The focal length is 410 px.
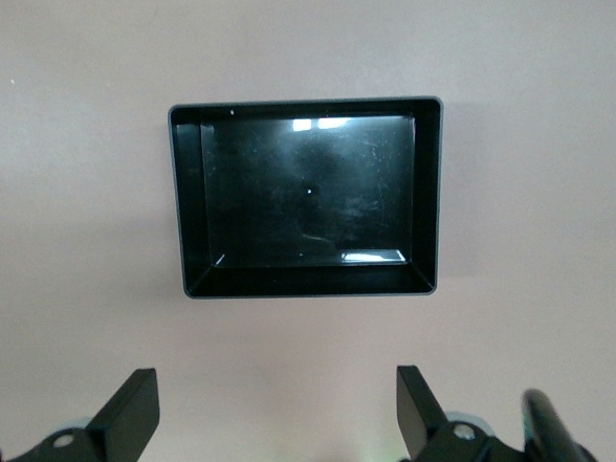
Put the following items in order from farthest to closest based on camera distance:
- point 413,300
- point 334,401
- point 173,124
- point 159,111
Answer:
1. point 334,401
2. point 413,300
3. point 159,111
4. point 173,124

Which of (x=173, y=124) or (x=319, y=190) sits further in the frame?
(x=319, y=190)

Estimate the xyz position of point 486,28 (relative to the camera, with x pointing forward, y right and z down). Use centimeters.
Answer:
(53.3, 23.8, -26.9)

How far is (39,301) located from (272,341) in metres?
0.377

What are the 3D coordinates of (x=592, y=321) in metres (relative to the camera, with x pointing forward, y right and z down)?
(0.617, 0.433, 0.137)

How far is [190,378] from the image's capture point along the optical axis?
66.0 centimetres

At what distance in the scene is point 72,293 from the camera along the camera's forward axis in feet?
2.074

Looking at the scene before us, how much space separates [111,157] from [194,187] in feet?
0.476

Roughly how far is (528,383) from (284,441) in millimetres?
406

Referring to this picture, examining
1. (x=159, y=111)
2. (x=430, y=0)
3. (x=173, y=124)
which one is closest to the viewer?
(x=173, y=124)

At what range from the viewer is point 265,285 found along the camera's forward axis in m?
0.551

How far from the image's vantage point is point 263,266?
616mm

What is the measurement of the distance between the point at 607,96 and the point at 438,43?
242 millimetres

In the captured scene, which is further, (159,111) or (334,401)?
(334,401)

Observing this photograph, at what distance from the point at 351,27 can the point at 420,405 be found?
0.530 metres

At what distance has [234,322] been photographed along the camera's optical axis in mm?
638

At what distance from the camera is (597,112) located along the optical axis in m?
0.552

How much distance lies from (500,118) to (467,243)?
181 millimetres

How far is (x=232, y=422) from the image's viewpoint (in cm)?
67.5

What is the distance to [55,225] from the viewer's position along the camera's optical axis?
0.608m

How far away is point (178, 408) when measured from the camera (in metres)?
0.672

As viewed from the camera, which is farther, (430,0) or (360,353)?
(360,353)

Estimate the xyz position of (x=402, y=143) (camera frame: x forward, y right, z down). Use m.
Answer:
(0.570, 0.133, -0.124)
